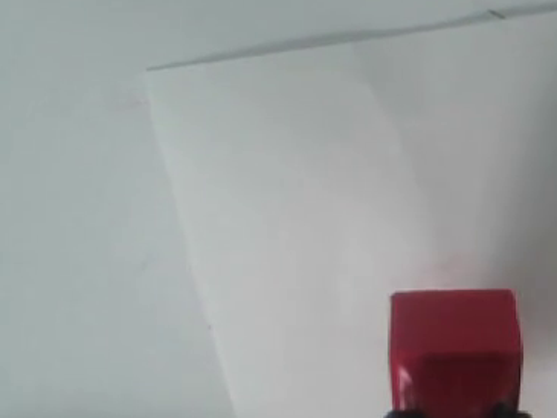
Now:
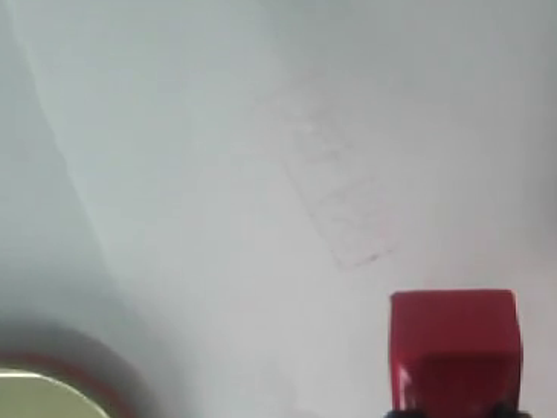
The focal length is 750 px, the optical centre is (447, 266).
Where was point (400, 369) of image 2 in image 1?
moved
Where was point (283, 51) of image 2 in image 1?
[434, 234]
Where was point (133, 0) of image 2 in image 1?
[298, 185]
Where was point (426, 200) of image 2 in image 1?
[556, 373]
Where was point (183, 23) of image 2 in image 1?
[343, 207]
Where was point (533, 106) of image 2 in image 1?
out of view
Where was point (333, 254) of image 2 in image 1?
out of view
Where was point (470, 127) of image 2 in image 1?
out of view
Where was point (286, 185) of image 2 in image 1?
hidden
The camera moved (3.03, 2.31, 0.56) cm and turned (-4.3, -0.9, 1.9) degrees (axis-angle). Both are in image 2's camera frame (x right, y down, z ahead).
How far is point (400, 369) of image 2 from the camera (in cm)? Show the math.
Same point in image 1: it moved, so can't triangulate
Depth by eye: about 11.4 cm
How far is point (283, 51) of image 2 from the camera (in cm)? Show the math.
Same point in image 1: (434, 234)
Lens distortion: small
Corrected for the turn = (434, 234) rotated by (4.3, 0.9, -1.9) degrees = (444, 178)
Disparity in x = 444 - 283 = 161 px
Pixels from centre = 444 - 447 = -3 px
Depth = (focal length * move right - pixels from centre * move ahead) / disparity = (750 * 3.03 - (-3) * 0.56) / 161 = (2272.5 - (-1.68)) / 161 = 2274.18 / 161 = 14.1 cm
